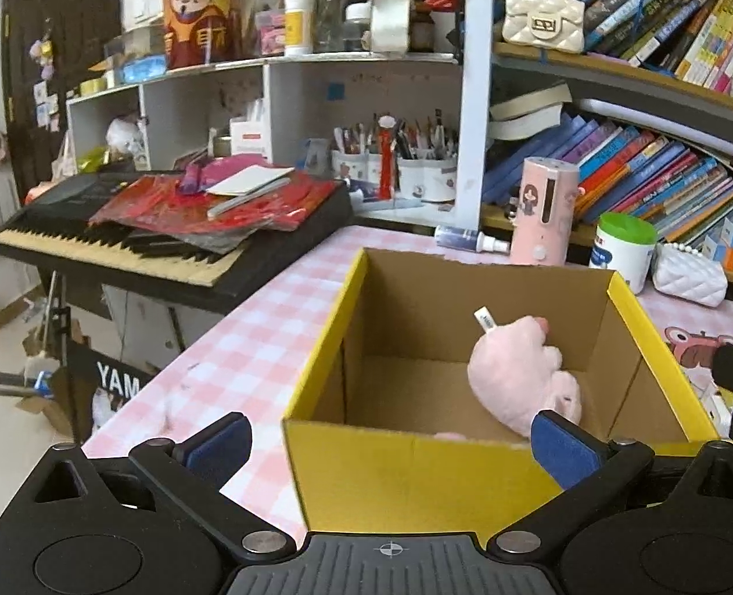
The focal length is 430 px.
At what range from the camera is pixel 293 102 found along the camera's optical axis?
85.7 centimetres

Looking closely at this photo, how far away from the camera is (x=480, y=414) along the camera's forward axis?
356 mm

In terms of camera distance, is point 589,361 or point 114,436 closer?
point 114,436

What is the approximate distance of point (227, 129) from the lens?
3.413ft

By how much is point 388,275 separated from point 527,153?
1.466ft

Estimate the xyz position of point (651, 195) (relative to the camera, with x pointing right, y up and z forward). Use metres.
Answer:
(0.485, 0.181, 0.613)

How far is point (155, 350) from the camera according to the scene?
49.61 inches

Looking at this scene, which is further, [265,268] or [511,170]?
[511,170]

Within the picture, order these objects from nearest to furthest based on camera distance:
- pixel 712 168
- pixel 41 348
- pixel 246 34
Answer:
pixel 712 168 < pixel 246 34 < pixel 41 348

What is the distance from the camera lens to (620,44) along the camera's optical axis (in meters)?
0.515

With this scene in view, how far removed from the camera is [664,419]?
23.0 centimetres

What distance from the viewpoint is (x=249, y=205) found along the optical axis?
664mm

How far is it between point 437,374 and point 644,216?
52.0 centimetres

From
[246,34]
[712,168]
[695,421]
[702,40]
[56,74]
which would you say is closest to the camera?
[695,421]

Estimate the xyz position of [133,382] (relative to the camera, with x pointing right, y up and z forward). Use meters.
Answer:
(-0.588, -0.207, 0.966)

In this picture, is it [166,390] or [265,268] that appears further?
[265,268]

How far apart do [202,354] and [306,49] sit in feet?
1.997

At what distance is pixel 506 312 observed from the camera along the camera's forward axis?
1.263 feet

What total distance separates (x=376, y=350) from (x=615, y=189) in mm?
524

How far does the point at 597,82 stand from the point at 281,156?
2.068 feet

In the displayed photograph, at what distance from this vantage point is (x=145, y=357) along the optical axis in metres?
1.287

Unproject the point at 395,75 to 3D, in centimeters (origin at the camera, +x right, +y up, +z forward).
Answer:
(5.9, 50.8, 89.7)

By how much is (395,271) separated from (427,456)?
0.695 feet
